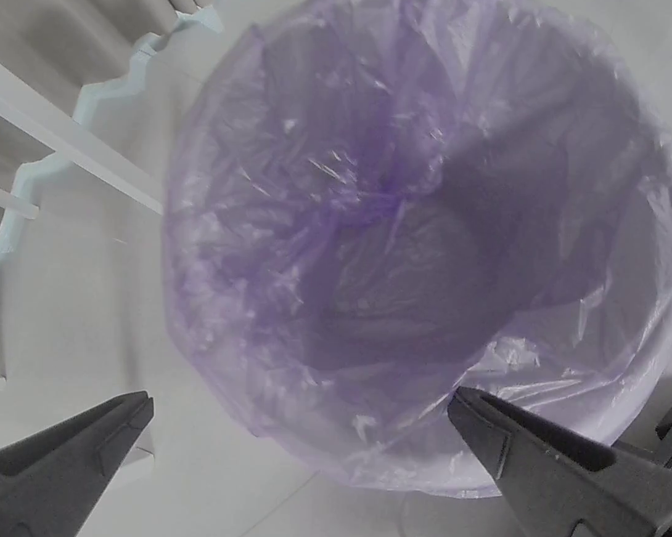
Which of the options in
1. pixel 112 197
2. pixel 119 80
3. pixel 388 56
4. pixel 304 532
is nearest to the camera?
pixel 388 56

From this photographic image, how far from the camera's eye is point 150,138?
435 millimetres

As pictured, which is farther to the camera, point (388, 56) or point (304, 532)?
point (304, 532)

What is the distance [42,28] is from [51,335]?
20.63 inches

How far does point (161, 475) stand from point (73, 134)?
1.314 ft

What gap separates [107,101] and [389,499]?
78.4cm

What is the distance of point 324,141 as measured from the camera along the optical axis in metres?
0.19

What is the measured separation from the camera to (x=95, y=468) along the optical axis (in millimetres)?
59

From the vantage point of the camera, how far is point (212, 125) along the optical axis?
13.0cm

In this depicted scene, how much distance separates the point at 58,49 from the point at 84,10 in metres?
0.09

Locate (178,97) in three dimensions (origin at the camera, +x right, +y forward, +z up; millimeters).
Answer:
(-259, 445, 287)

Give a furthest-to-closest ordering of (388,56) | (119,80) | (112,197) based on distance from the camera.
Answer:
1. (119,80)
2. (112,197)
3. (388,56)

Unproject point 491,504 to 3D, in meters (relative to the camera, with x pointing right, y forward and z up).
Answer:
(0.168, 0.279, -0.246)

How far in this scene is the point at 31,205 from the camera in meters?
0.42

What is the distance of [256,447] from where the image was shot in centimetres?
32.2

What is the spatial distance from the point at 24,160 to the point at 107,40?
0.30 m

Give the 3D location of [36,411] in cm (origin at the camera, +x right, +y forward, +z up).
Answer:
(-48.0, 36.2, -25.4)

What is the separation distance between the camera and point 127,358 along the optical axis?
36.3cm

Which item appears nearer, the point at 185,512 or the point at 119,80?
the point at 185,512

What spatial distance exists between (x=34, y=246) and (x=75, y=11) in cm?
42.6

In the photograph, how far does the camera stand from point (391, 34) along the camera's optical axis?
0.15 m

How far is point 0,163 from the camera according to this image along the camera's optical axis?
403mm

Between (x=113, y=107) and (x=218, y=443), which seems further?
(x=113, y=107)
